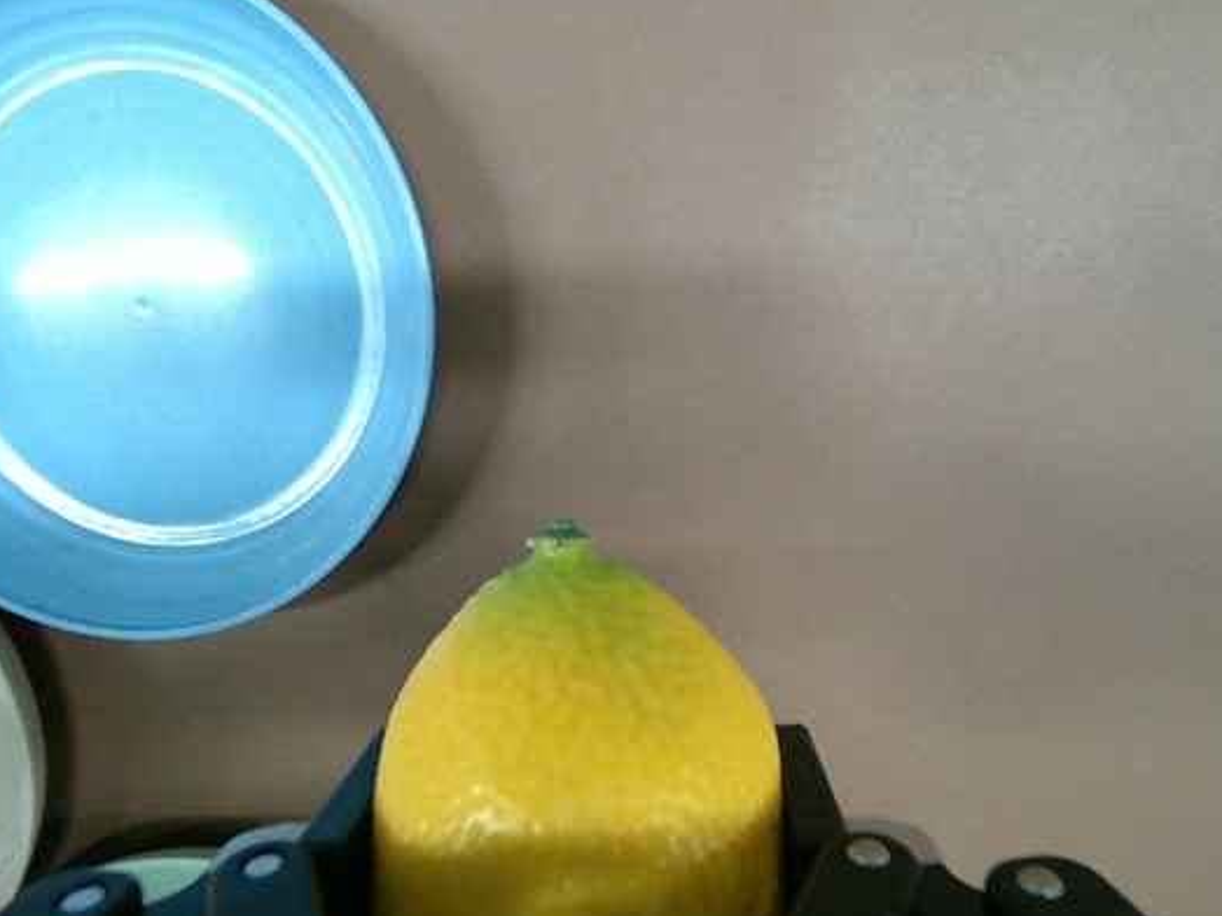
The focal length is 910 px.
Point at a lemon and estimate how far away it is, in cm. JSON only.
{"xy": [578, 800], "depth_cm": 10.4}
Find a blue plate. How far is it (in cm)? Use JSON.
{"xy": [167, 290], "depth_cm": 27.4}
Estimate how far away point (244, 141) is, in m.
0.263
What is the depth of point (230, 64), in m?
0.256
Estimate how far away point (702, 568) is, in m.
0.280
